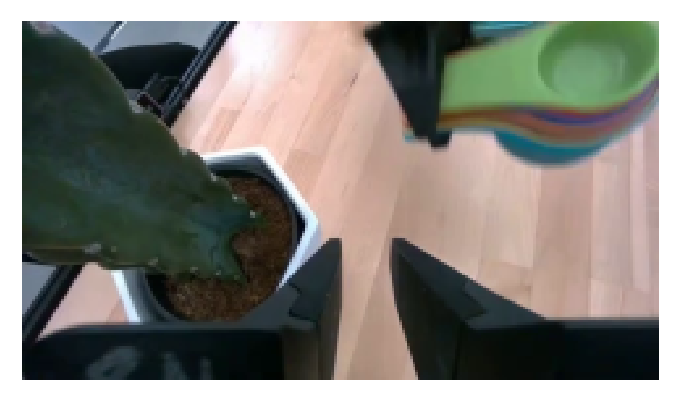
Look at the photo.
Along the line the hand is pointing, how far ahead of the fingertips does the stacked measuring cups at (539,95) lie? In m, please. 0.089 m
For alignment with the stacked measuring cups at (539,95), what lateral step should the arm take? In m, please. Right by 0.101 m
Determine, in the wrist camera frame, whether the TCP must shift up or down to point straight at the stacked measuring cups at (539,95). Up
